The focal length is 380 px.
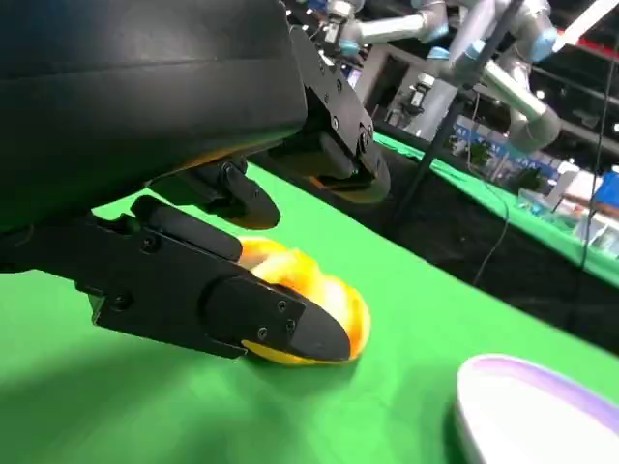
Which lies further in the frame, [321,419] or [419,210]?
[419,210]

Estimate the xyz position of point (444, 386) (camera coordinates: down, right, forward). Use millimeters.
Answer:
(103, 87, 254)

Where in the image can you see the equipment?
(571, 185)

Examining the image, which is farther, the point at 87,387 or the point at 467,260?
the point at 467,260

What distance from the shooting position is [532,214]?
946 millimetres

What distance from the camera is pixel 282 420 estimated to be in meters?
0.171

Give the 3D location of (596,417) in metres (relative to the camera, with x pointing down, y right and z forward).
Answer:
(0.130, 0.199, 0.266)

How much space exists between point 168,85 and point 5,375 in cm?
13.8

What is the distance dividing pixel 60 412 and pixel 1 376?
0.026 metres

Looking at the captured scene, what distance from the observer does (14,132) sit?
0.050 meters

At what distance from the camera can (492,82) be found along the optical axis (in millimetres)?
1426

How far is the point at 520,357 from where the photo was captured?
35.4 cm

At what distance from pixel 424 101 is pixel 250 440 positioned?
162.2cm

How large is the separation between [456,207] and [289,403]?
0.783 meters

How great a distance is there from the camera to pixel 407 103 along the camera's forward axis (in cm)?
161.2

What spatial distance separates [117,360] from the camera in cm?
16.4

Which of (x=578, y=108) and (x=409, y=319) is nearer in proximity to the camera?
(x=409, y=319)

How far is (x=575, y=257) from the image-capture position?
832mm
